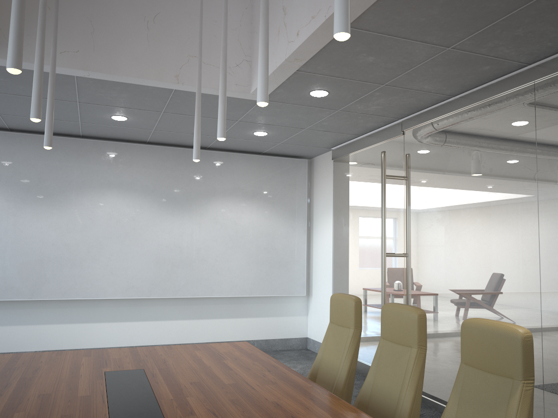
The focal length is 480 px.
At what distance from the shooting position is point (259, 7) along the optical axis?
5.22 metres

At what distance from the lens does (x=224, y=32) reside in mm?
3905

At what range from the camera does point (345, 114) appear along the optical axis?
6.12m

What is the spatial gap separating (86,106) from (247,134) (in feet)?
7.58

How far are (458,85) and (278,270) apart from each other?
182 inches

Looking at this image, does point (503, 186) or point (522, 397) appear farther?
point (503, 186)

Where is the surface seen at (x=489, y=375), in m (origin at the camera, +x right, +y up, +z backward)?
(1.08, -0.86, -2.50)

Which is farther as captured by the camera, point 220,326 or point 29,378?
point 220,326

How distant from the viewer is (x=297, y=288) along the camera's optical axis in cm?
860

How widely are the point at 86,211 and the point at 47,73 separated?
299 centimetres

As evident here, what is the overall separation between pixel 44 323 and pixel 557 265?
269 inches

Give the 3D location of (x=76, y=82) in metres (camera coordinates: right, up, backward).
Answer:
(-2.15, 1.35, -5.13)

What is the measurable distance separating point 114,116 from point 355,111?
3.16 m

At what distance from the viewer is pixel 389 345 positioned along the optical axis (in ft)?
10.9

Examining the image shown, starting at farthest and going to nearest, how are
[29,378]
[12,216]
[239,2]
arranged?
[12,216] → [239,2] → [29,378]

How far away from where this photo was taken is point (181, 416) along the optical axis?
8.11 feet

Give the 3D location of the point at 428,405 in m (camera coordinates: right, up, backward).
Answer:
(1.72, -2.28, -5.59)

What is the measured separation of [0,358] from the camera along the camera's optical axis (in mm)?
3693

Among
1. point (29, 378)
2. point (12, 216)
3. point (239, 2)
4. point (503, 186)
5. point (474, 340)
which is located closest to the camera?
point (474, 340)

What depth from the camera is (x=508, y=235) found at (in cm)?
464

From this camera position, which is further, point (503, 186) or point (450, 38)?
point (503, 186)

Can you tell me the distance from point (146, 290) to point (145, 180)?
5.75 ft

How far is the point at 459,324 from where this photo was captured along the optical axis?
520 centimetres
